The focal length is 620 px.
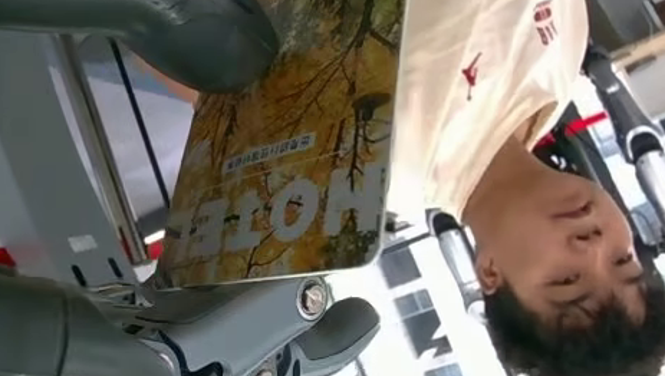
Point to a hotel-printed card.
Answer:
(305, 78)

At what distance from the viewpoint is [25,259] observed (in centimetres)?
110.2

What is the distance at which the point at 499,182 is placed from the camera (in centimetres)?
84.7

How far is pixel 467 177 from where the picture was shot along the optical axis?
2.759 ft

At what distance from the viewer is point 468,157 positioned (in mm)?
827
